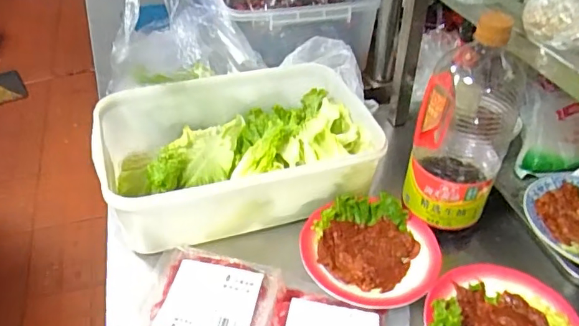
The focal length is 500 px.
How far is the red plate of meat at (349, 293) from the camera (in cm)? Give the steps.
Opposite edges: (300, 255), (442, 255)
Actual size ≈ 17.4 cm
Size in pixels = 442 - 300 = 142 px
Depth = focal length × actual size / size in pixels = 500 × 17.4 / 142 = 61.3 cm
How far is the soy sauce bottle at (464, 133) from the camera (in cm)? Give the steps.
Opposite edges: (500, 11), (439, 228)
Actual size ≈ 27.5 cm
Size in pixels = √((500 - 439)² + (228 - 11)²) = 225 px
Depth = focal length × actual size / size in pixels = 500 × 27.5 / 225 = 61.1 cm
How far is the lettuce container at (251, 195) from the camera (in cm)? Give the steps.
Opposite edges: (98, 180), (377, 122)
Actual size ≈ 39.9 cm
Size in pixels = √((377 - 98)² + (180 - 122)²) = 285 px
Depth = focal length × actual size / size in pixels = 500 × 39.9 / 285 = 70.0 cm
